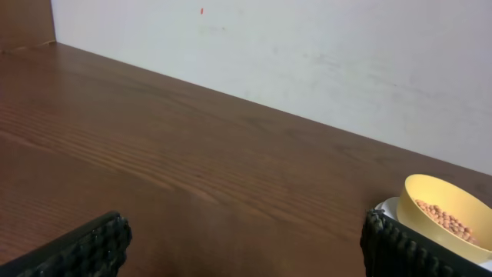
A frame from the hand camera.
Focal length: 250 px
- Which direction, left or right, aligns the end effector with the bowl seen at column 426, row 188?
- right
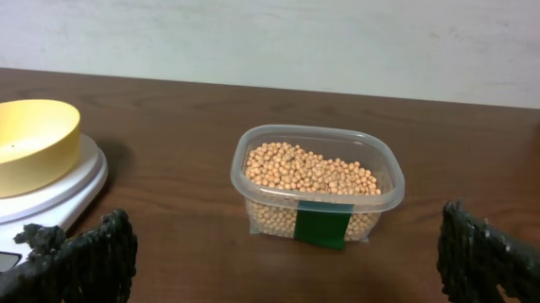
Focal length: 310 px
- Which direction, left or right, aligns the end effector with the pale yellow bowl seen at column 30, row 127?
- left
